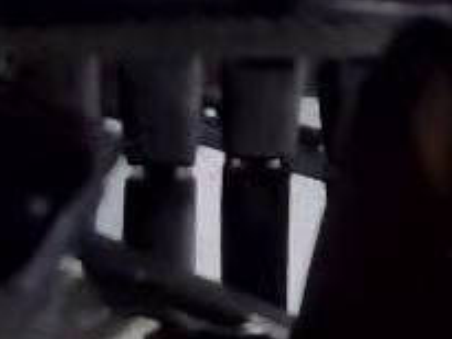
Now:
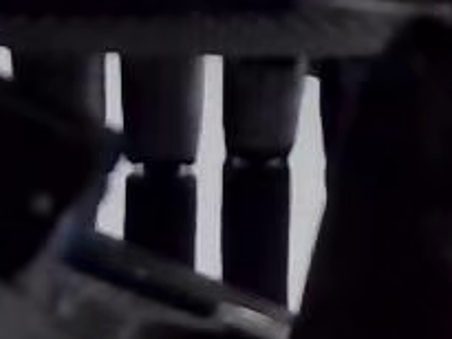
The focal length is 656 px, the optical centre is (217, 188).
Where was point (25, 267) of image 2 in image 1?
on the gripper
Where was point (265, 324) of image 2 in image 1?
on the gripper
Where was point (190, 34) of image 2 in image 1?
on the gripper
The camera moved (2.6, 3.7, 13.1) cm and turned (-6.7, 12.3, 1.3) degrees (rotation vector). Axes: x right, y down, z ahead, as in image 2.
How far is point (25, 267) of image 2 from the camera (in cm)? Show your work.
Match in image 1: it moves with the camera, so can't triangulate
Estimated depth ≈ 6.3 cm
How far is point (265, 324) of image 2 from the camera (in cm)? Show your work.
Match in image 1: it moves with the camera, so can't triangulate
Estimated depth ≈ 8.2 cm
